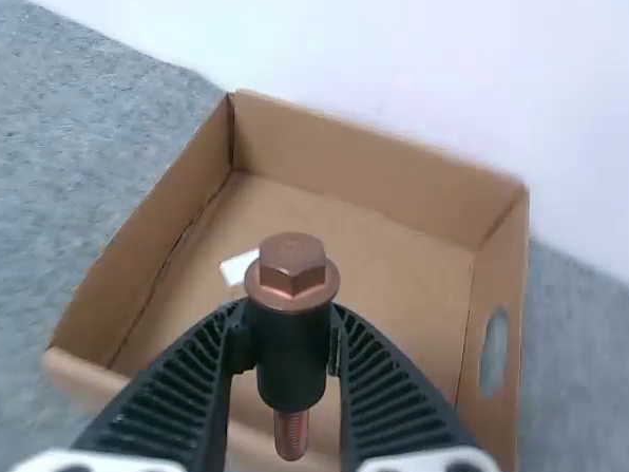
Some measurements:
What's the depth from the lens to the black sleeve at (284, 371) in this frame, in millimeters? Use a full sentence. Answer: In camera coordinates, the black sleeve at (284, 371) has a depth of 123 millimetres.
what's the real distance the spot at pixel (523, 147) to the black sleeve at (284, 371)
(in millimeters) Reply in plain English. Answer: Straight-line distance, the spot at pixel (523, 147) to the black sleeve at (284, 371): 259 millimetres.
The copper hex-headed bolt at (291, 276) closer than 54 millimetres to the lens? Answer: No
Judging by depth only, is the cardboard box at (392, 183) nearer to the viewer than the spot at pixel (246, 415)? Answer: No
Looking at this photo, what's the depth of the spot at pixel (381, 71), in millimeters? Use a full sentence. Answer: Measured from the camera, the spot at pixel (381, 71) is 324 millimetres away.
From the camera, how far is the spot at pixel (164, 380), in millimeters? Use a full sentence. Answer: Looking through the camera, the spot at pixel (164, 380) is about 96 millimetres away.
